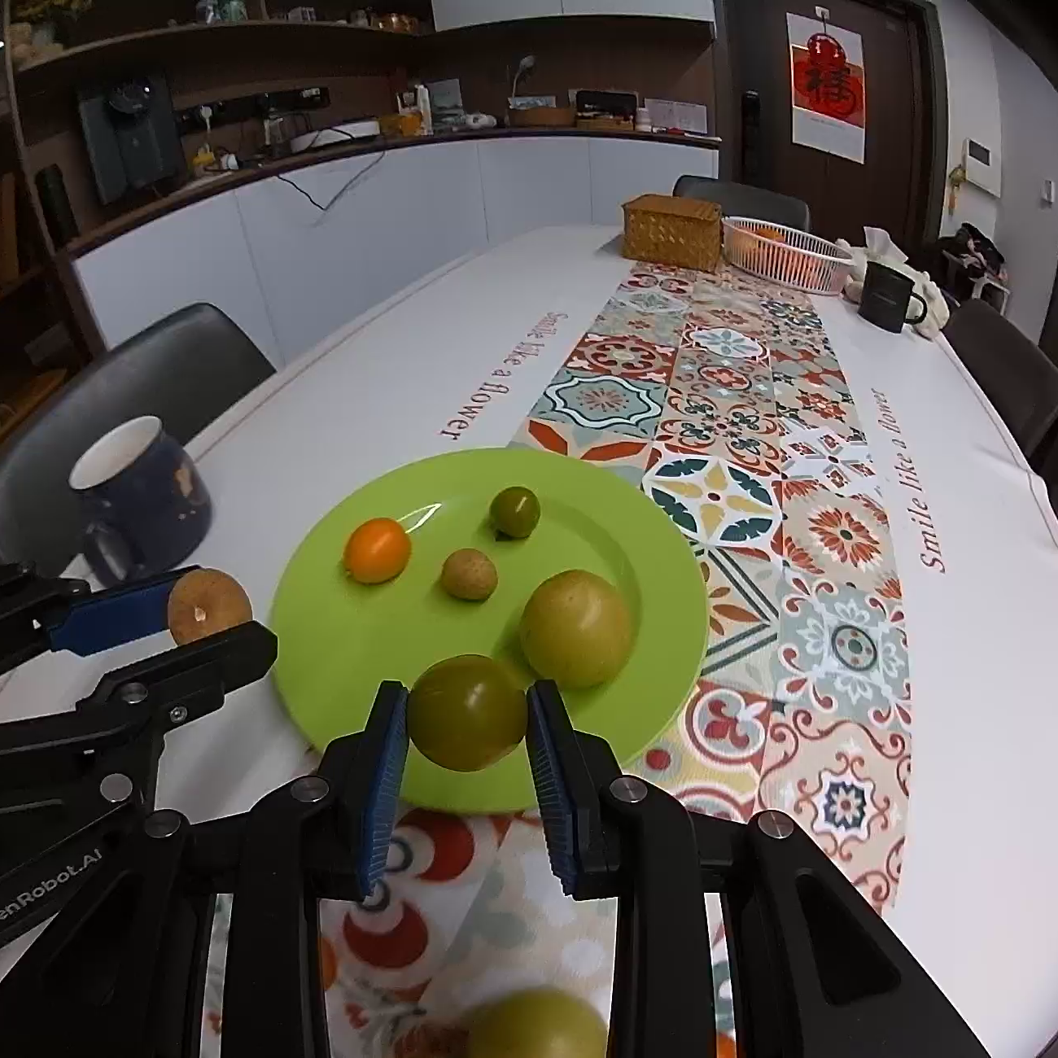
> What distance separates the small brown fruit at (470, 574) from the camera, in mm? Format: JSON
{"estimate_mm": 244}
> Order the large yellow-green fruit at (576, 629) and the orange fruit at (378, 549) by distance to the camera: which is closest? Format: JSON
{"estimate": "large yellow-green fruit"}
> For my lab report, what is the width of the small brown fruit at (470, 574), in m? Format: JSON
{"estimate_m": 0.029}
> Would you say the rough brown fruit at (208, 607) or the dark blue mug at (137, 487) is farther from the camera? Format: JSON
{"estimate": "dark blue mug"}
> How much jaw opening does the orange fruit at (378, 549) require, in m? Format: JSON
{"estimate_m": 0.036}
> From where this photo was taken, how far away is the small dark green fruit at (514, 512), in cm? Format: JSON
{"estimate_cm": 26.8}
